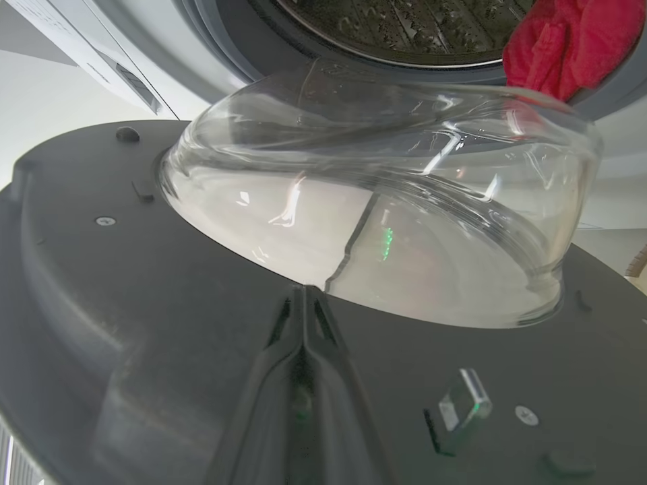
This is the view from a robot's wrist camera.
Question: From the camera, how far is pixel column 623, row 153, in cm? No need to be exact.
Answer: That's 29cm.

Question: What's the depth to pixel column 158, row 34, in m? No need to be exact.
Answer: Close to 0.25m.

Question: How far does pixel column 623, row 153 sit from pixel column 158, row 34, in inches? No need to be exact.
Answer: I get 15in.

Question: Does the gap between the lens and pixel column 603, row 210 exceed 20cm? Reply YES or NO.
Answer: YES

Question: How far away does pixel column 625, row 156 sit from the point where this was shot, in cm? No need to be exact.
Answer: 29cm, roughly.

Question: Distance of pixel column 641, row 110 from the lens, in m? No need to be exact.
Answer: That's 0.23m.

